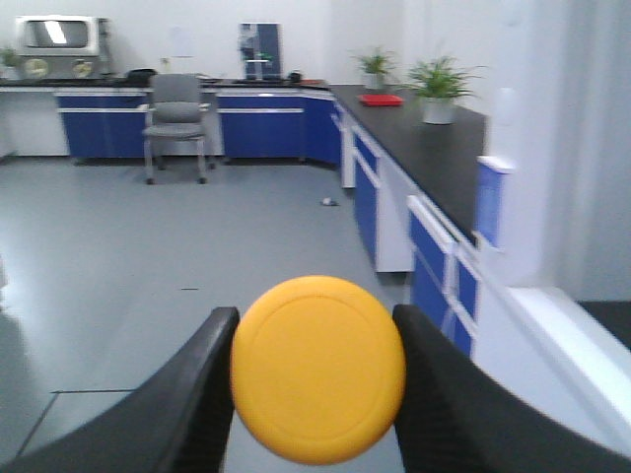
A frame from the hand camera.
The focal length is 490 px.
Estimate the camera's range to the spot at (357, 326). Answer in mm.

100

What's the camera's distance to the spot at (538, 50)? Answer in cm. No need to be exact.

56

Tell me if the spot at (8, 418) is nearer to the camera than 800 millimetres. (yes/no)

no

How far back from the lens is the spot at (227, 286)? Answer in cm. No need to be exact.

242

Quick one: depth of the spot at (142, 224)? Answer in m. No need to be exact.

3.25

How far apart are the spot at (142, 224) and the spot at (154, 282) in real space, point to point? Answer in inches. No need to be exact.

35

